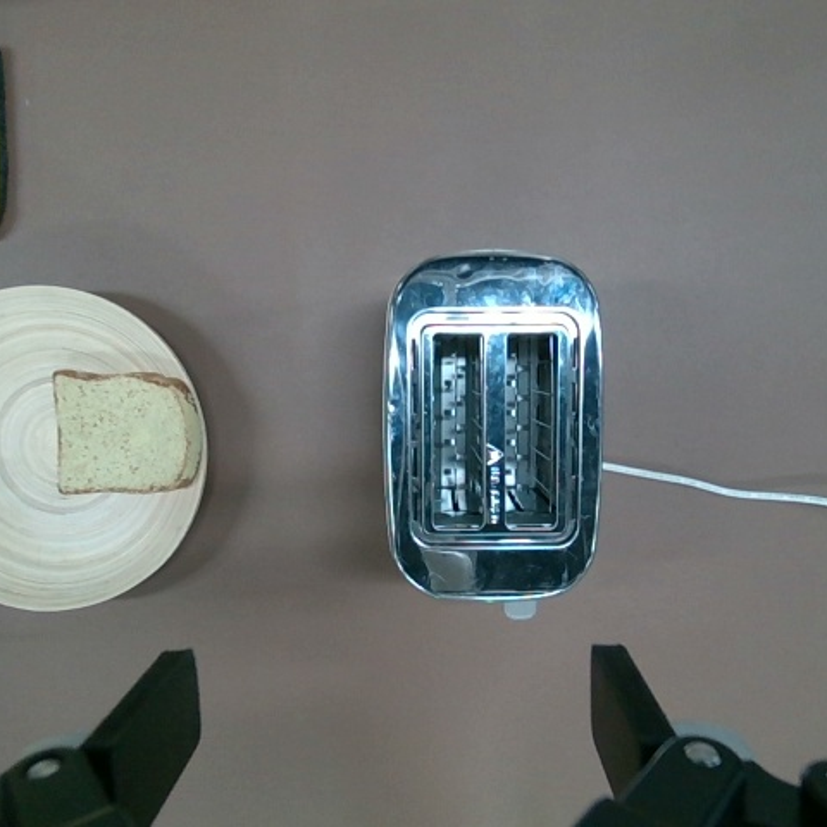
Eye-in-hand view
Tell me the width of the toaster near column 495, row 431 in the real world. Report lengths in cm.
15.4 centimetres
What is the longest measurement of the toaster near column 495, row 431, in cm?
25.0 centimetres
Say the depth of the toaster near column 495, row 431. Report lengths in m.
0.475 metres
